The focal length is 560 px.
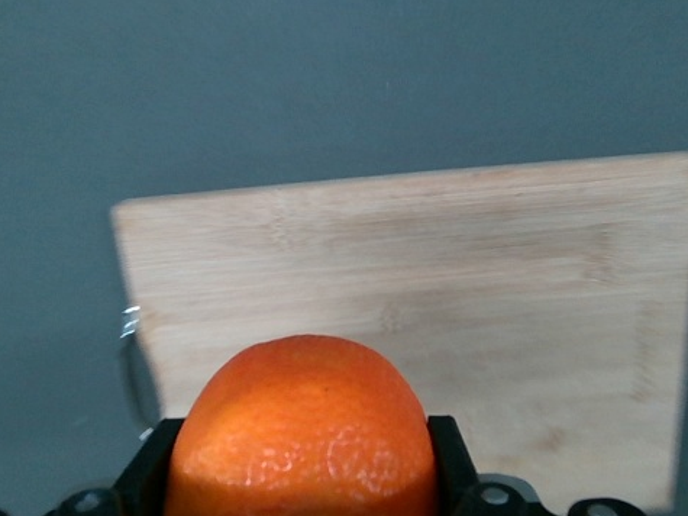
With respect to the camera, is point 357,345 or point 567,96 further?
point 567,96

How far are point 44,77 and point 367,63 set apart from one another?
0.581ft

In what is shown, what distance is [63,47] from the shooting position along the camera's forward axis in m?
0.300

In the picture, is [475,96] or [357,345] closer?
[357,345]

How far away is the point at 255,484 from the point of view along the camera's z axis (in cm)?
11.6

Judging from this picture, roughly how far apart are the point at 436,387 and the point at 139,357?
18.7 centimetres

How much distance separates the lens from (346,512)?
0.116 metres

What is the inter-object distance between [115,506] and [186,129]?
0.786ft

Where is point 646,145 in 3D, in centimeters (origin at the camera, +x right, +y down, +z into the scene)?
(17.4, -6.4, 31.9)

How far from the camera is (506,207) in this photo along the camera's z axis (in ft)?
1.040

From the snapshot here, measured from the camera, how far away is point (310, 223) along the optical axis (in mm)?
319

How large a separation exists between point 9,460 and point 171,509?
320mm

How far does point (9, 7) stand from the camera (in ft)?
0.966

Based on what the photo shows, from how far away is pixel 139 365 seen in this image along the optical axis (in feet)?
1.163

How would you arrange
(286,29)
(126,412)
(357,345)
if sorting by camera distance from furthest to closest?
(126,412)
(286,29)
(357,345)

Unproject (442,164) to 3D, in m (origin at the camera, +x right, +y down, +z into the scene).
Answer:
(0.056, -0.053, 0.321)

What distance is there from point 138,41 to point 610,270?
0.296m

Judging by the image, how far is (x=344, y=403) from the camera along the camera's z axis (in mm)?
126

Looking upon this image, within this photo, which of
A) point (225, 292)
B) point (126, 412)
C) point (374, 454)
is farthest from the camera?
point (126, 412)

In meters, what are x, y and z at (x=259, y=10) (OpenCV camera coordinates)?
(-0.045, -0.132, 0.296)

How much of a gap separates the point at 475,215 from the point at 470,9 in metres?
0.111

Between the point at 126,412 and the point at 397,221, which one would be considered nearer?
the point at 397,221

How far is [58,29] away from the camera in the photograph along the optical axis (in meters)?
0.298
